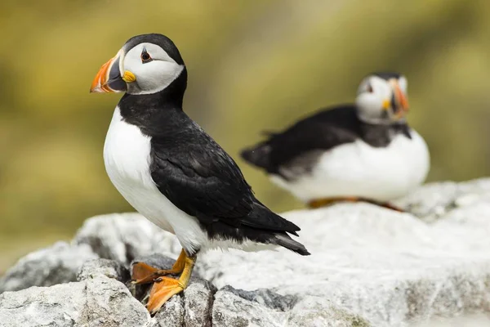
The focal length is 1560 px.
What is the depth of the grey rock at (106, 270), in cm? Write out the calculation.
Endpoints: (77, 273), (130, 276)
Real size ≈ 20.6 cm
Apparent size = √((130 - 77)² + (276 - 273)²) = 53 px
Depth = focal length × real size / apparent size = 1560 × 20.6 / 53 = 606.3 cm
